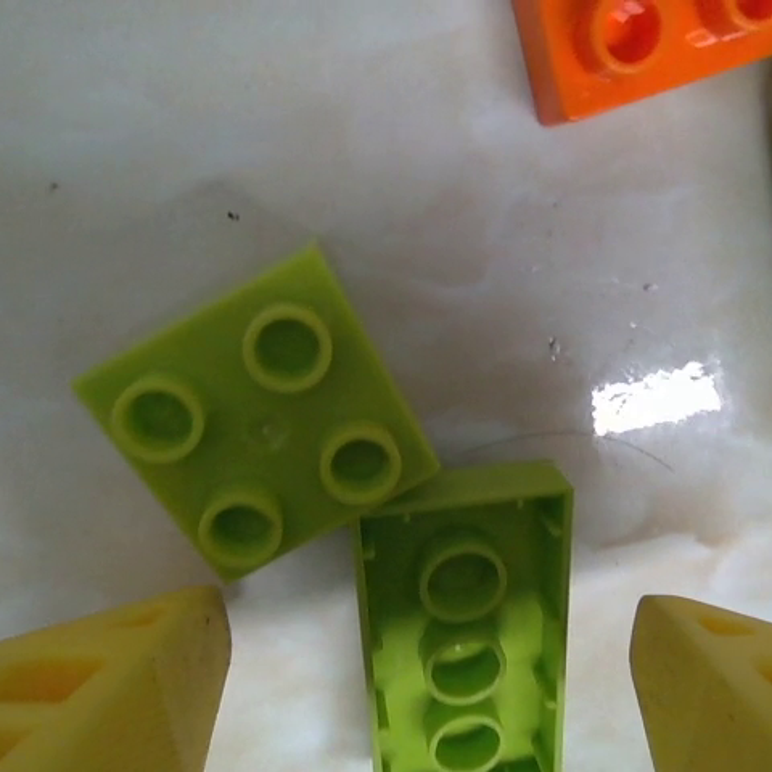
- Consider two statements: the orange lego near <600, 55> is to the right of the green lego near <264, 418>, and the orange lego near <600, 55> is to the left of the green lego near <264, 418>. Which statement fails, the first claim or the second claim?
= the second claim
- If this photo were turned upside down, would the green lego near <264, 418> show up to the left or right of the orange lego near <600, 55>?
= right
